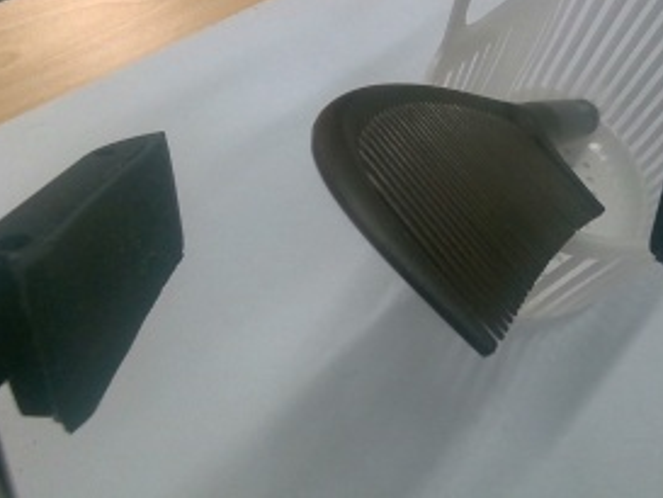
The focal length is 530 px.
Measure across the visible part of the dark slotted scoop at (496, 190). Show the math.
True size ≈ 4.9 cm
Endpoints: (392, 86), (557, 251)
Apparent size = √((557 - 392)² + (251 - 86)²) = 233 px
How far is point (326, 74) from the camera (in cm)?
26.7
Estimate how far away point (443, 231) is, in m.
0.085
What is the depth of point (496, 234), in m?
0.097
